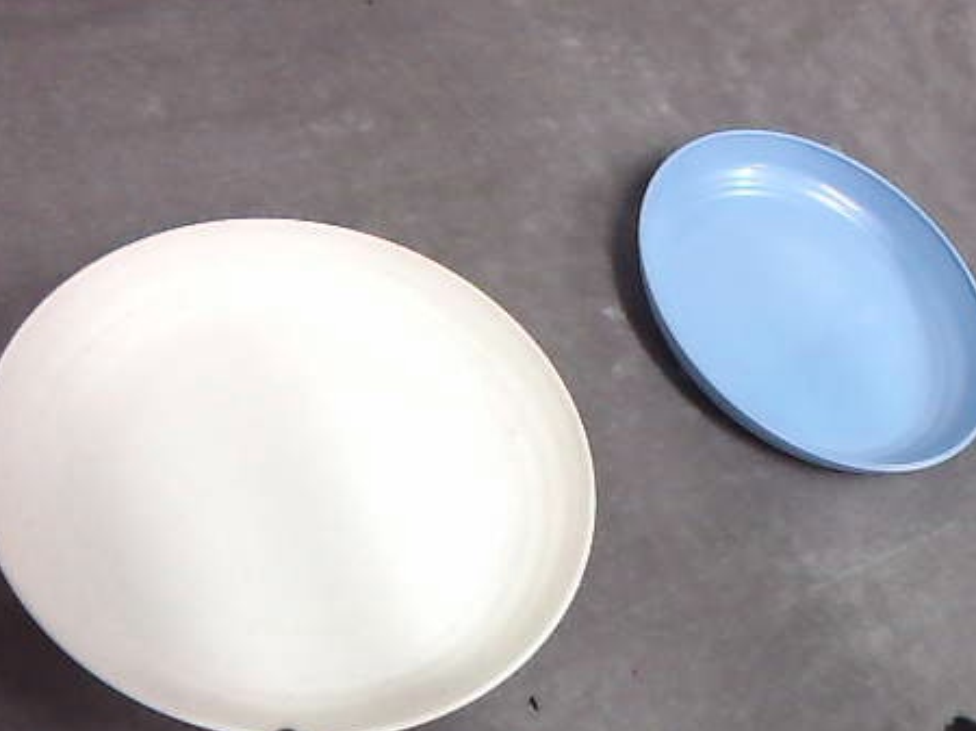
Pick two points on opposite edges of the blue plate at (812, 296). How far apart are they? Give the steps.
True size ~ 20.0 cm
Opposite edges: (669, 156), (961, 448)
Size in pixels = sqrt((961 - 669)**2 + (448 - 156)**2) = 413 px
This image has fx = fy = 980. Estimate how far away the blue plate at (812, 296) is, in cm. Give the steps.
Depth = focal length * true size / size in pixels = 980 * 20.0 / 413 = 47.5 cm
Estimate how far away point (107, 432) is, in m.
0.337
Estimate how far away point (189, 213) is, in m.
0.393
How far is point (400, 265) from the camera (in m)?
0.393
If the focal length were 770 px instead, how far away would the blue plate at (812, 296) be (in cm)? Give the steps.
Depth = focal length * true size / size in pixels = 770 * 20.0 / 413 = 37.3 cm
